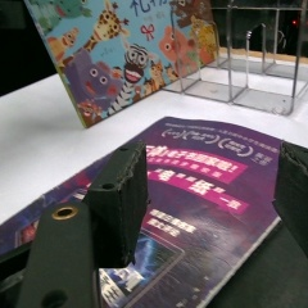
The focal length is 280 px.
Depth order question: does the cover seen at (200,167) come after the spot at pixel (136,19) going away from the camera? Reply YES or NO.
NO
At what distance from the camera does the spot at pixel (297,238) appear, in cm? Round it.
8 cm
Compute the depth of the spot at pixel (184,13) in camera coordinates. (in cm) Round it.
35 cm
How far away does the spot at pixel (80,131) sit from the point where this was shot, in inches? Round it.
15 in
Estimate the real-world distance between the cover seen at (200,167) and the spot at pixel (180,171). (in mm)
15 mm
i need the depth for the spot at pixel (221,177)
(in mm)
187 mm
